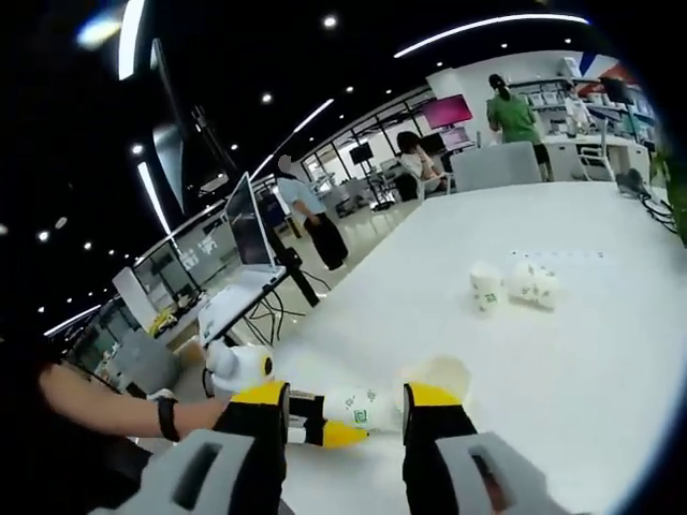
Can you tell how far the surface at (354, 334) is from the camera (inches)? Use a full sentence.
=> The distance from the camera to the surface at (354, 334) comes out to 17.6 in.
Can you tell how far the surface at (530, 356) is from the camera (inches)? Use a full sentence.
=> The distance from the camera to the surface at (530, 356) comes out to 8.4 in.
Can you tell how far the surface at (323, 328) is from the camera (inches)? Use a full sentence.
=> The distance from the camera to the surface at (323, 328) comes out to 20.2 in.
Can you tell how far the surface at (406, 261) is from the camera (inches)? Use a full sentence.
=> The distance from the camera to the surface at (406, 261) comes out to 24.1 in.
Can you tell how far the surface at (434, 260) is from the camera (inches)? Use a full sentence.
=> The distance from the camera to the surface at (434, 260) comes out to 21.6 in.
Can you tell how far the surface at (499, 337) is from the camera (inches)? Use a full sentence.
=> The distance from the camera to the surface at (499, 337) comes out to 10.7 in.
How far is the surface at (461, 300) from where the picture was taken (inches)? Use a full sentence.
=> The camera is separated from the surface at (461, 300) by 15.0 in.
